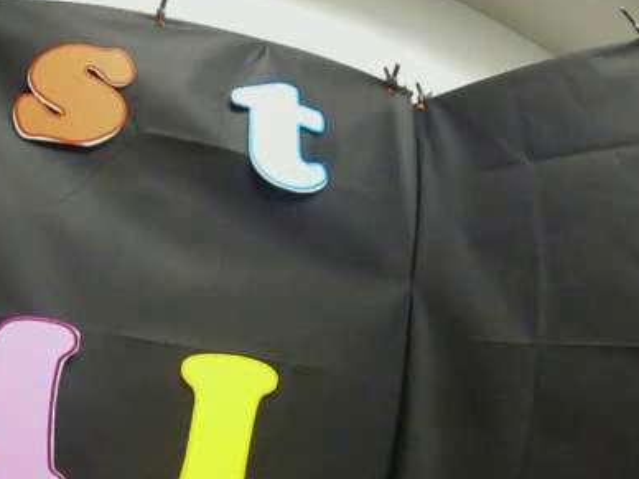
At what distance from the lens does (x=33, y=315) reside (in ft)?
2.396

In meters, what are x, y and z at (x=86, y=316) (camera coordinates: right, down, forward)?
(-0.359, 0.130, 0.772)

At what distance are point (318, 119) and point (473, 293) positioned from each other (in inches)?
19.69

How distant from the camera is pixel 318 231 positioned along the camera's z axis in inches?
41.06

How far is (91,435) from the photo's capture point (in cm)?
71.3

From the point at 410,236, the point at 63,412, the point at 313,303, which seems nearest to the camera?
the point at 63,412

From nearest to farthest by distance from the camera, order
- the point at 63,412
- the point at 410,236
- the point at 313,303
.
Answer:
the point at 63,412 < the point at 313,303 < the point at 410,236

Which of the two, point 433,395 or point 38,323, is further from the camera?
point 433,395

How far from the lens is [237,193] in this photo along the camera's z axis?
0.975 meters

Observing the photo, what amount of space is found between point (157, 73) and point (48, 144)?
0.275 metres

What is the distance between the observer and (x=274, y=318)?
0.941 meters

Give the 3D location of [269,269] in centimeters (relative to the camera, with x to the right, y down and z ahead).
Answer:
(-9.0, 6.1, 96.6)

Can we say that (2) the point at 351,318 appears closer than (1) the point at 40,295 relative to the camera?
No

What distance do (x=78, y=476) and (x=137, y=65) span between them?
0.859 metres

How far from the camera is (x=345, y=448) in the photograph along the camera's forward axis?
0.941 m

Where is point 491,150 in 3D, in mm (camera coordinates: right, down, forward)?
(375, -234, 1114)

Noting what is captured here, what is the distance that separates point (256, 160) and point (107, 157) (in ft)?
0.892

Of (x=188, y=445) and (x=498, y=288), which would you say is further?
(x=498, y=288)

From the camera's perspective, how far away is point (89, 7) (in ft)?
3.150

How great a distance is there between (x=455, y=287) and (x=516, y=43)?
117.0 centimetres

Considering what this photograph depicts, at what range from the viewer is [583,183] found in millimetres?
922

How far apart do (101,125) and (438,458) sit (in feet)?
3.056

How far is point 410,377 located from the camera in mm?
1061
